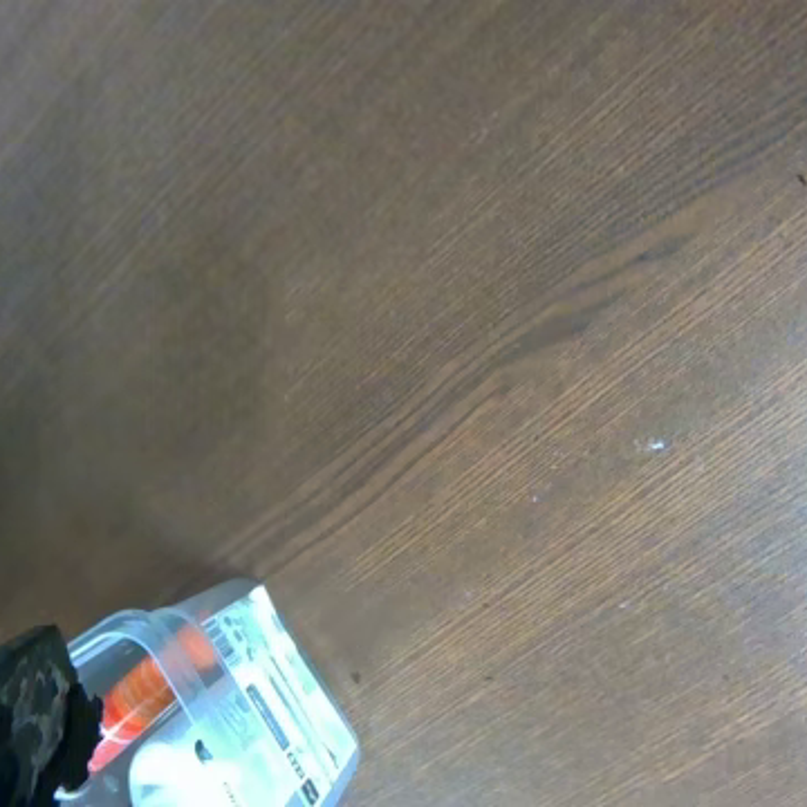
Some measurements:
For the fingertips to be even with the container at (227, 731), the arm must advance 134 millimeters.
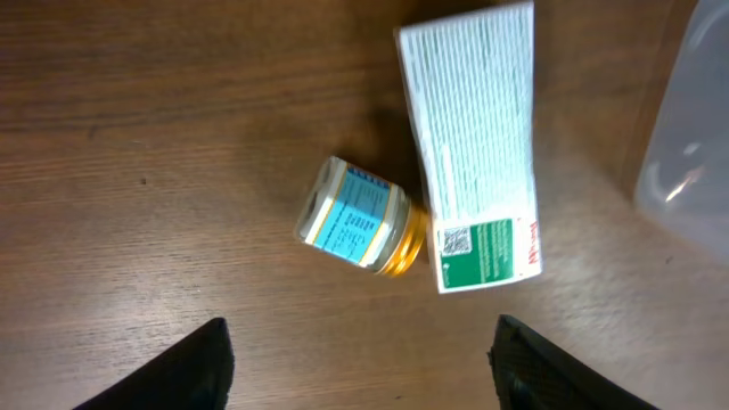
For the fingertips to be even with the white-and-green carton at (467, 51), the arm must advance 83 millimeters.
